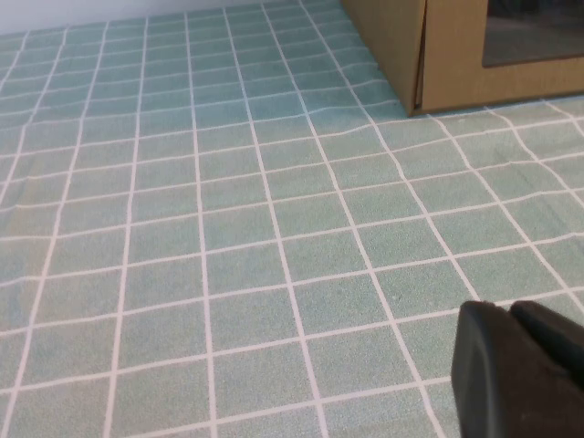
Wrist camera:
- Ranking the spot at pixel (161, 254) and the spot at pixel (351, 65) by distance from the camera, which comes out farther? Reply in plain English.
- The spot at pixel (351, 65) is the more distant one.
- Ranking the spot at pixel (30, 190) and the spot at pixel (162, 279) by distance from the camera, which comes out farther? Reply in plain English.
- The spot at pixel (30, 190) is the more distant one.
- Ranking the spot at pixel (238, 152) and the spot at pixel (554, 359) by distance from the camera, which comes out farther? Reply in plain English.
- The spot at pixel (238, 152) is the more distant one.
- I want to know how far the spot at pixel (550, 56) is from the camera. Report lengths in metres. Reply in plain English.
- Roughly 0.419 m from the viewpoint.
